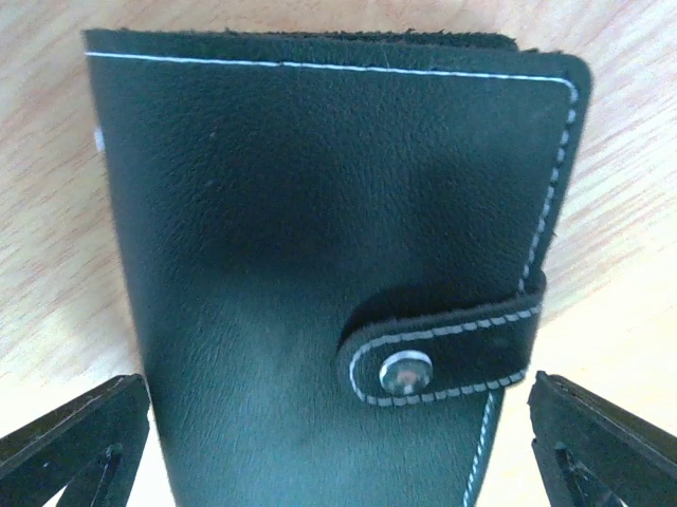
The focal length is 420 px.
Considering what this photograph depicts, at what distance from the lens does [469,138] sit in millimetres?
64

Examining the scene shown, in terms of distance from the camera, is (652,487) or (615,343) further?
(615,343)

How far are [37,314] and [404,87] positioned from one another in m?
0.087

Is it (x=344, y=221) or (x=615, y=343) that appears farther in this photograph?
(x=615, y=343)

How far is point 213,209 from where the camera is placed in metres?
0.066

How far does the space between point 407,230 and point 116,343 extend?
7.0 cm

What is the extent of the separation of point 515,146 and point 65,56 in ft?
0.249

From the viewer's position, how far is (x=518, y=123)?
0.064 metres

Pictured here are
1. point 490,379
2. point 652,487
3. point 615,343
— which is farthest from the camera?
point 615,343

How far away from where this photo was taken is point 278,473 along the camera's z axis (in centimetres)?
8.9

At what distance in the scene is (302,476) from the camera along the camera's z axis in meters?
0.090

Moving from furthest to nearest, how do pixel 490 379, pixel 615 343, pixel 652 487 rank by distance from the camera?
pixel 615 343 > pixel 490 379 > pixel 652 487

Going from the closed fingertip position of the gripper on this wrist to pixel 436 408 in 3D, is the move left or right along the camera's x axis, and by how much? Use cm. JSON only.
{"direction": "right", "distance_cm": 2.0}

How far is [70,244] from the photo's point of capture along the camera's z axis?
3.25 inches

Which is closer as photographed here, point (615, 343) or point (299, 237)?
point (299, 237)

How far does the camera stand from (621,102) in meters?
0.082

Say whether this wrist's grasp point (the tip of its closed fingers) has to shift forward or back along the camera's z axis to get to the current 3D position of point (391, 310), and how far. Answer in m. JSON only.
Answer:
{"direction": "back", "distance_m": 0.021}

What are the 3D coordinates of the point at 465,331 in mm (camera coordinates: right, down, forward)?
(24, 15, 75)

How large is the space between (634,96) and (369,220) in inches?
2.42

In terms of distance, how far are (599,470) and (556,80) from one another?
0.065m

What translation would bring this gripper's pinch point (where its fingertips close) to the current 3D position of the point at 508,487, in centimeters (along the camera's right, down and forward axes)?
(5.4, 4.1, 3.4)

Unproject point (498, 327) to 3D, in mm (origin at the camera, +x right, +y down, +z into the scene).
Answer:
(30, 14, 76)

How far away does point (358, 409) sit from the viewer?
0.083 metres

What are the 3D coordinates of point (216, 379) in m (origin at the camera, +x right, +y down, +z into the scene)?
(-0.023, 0.025, 0.079)

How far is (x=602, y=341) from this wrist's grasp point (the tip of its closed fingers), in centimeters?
7.1

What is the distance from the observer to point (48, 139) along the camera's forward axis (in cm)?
7.4

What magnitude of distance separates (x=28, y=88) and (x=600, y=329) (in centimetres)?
13.5
